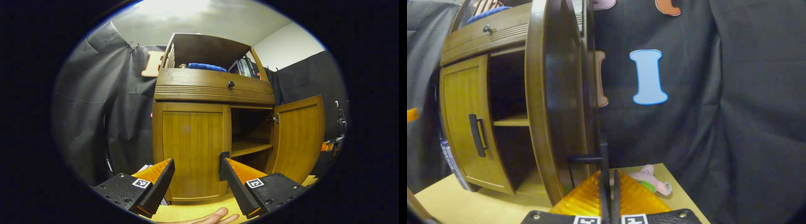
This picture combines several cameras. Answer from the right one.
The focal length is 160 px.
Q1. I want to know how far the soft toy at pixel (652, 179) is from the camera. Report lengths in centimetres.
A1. 48.5 cm

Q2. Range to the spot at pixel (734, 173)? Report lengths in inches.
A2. 24.9 in

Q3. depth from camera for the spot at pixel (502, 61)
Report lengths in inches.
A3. 14.9 in

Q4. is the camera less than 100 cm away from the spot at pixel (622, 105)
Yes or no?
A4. Yes

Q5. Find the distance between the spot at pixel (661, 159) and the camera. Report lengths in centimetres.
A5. 80.5 cm

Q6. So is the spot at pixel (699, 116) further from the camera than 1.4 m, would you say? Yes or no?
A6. No

